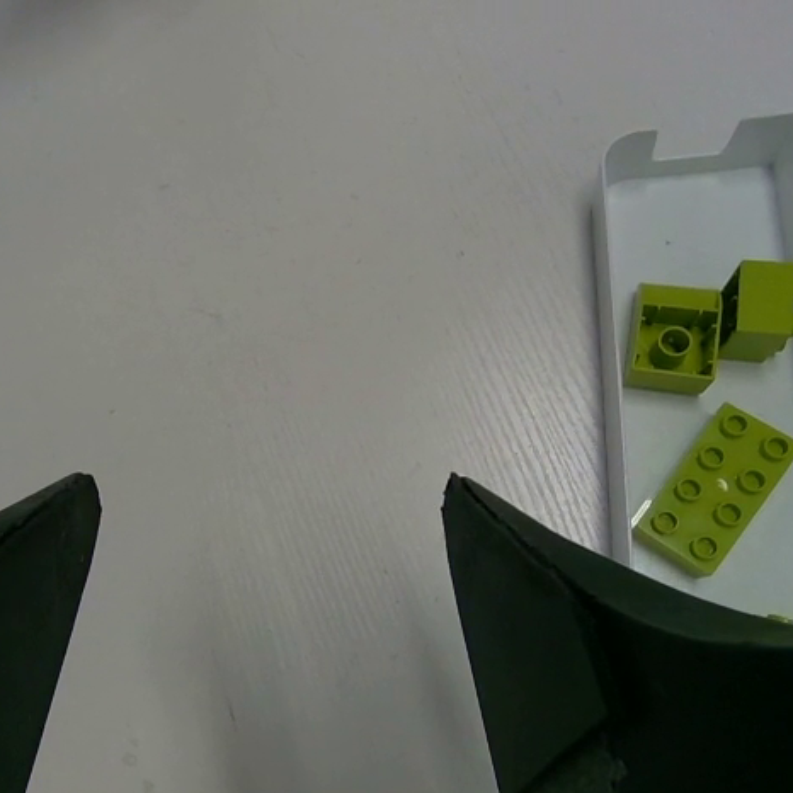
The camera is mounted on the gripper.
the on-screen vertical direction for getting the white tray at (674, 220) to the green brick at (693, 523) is down
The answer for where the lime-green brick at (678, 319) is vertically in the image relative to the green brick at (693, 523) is up.
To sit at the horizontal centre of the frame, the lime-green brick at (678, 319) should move left.
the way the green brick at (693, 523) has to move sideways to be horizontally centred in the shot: left.
